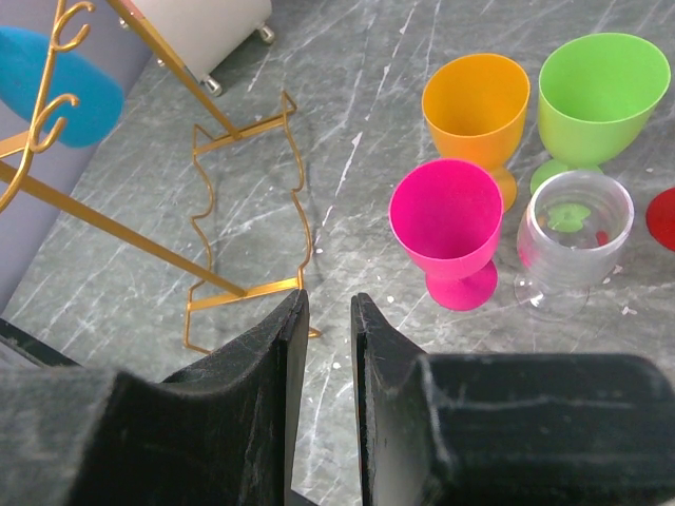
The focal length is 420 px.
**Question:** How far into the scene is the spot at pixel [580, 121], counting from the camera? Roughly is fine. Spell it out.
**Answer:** twelve inches

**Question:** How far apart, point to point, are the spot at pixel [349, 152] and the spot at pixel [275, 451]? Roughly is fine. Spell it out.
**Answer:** twenty inches

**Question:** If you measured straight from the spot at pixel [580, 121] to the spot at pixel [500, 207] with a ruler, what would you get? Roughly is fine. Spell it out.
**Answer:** three inches

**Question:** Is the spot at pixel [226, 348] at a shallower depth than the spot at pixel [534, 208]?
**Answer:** yep

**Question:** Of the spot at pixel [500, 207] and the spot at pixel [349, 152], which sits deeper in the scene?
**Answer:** the spot at pixel [349, 152]

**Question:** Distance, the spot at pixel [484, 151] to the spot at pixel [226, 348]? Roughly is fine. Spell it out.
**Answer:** twelve inches

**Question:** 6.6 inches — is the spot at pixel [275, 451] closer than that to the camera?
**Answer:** yep

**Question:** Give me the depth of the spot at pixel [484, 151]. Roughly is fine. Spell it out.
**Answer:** thirteen inches

